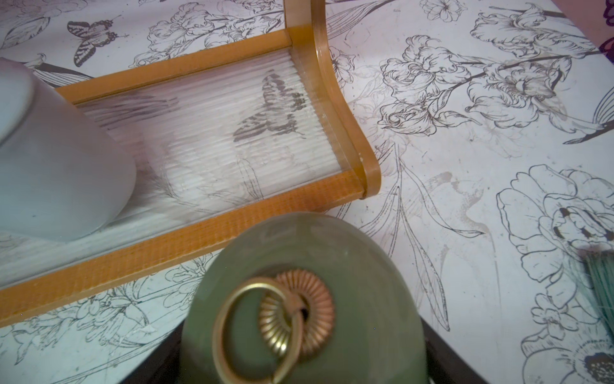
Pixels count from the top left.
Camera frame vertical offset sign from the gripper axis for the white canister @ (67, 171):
up
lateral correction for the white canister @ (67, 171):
left
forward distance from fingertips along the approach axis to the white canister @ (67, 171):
5 cm
